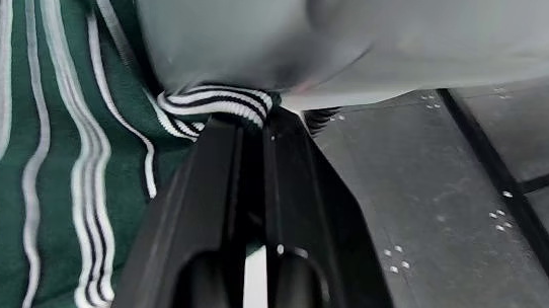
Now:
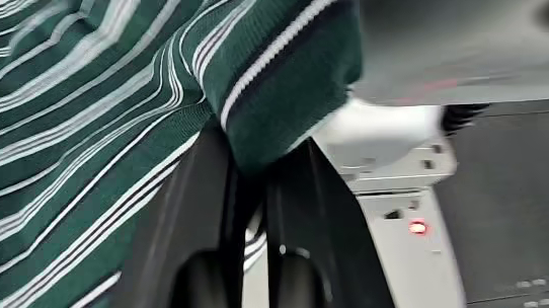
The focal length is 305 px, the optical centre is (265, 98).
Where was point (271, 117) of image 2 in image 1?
moved
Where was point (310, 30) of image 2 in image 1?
moved
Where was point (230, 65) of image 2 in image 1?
moved
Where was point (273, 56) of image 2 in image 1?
moved
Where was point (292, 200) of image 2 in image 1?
on the gripper
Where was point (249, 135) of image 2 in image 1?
moved
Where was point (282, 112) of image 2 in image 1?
moved
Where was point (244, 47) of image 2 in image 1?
moved
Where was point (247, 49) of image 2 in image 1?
moved
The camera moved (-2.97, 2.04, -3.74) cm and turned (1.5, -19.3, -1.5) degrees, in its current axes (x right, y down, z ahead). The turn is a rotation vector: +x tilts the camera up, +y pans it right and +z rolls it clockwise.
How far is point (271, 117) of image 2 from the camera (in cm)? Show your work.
In image 1: it moved, so can't triangulate
Depth by eye ≈ 6.1 cm
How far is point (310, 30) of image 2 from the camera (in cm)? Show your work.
In image 1: it moved, so can't triangulate
Depth by eye ≈ 5.5 cm
